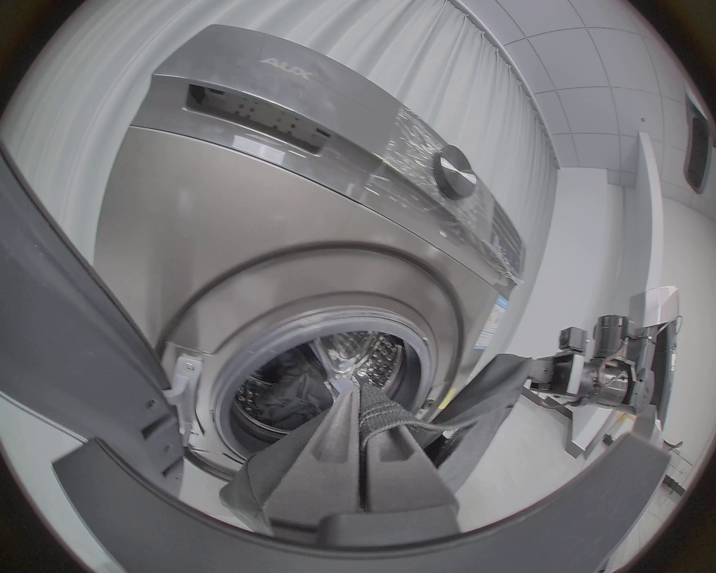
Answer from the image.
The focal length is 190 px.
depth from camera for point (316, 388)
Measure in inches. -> 17.7 in
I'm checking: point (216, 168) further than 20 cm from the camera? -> no
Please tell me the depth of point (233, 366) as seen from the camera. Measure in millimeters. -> 157 mm
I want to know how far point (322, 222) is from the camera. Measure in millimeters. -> 149 mm
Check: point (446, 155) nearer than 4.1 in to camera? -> no
